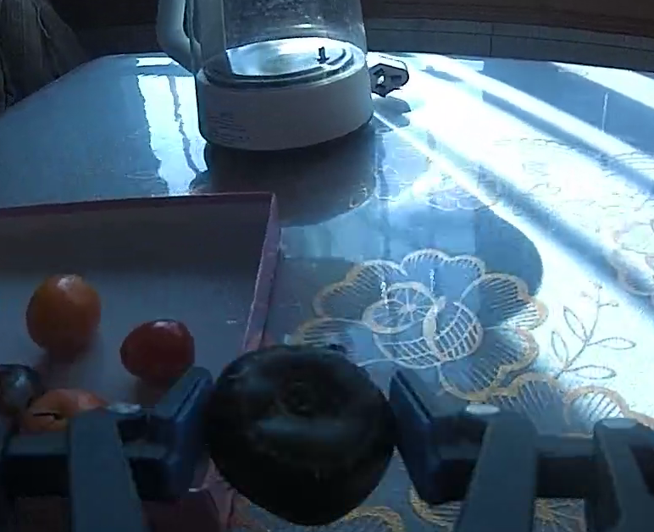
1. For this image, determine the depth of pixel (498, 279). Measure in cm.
31.0 cm.
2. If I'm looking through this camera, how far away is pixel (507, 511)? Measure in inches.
2.7 in.
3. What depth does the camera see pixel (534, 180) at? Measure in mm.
385 mm.
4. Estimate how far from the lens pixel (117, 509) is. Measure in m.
0.067 m.
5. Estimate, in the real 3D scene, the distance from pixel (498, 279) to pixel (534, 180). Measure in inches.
4.2 in.
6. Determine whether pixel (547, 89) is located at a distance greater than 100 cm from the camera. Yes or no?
No.
